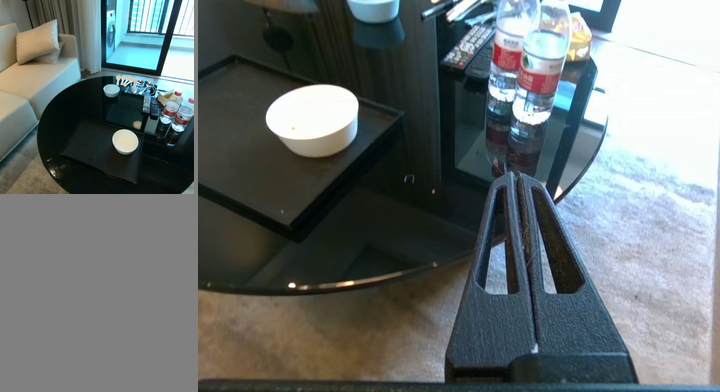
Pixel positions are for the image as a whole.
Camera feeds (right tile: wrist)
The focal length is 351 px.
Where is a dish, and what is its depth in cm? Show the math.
Pixel: (312, 118)
Edges: (265, 120), (357, 120)
Size in the image = 357 − 265 = 92 px
Actual size ≈ 11.9 cm
Distance from the camera = focal length × actual size ÷ size in the image = 351 × 11.9 ÷ 92 = 45.4 cm
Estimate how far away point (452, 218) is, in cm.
43.1
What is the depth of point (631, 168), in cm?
118.7
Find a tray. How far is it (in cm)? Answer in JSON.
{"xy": [205, 135], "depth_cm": 49.5}
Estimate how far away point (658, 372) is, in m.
0.768
